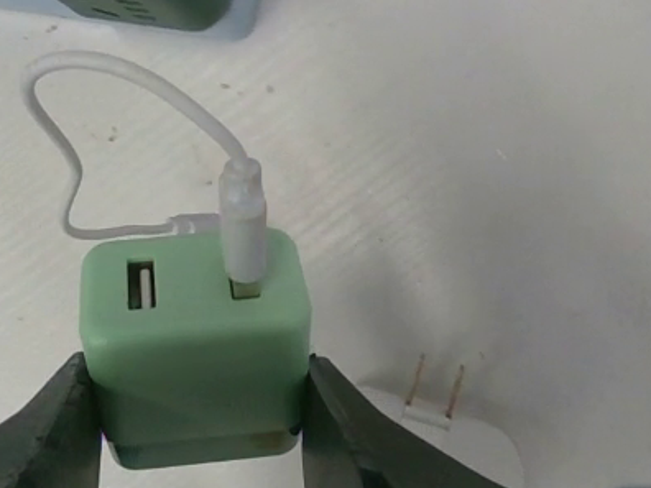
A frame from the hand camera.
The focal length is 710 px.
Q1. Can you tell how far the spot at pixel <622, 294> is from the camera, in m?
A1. Around 0.235 metres

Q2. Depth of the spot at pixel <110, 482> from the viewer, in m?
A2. Around 0.256 metres

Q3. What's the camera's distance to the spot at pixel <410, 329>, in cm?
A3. Around 24.3 centimetres

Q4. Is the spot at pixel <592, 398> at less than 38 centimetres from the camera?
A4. Yes

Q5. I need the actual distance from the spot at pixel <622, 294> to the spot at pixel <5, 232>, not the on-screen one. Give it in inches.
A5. Around 8.8 inches

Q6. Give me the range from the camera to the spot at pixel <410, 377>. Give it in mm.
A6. Around 243 millimetres

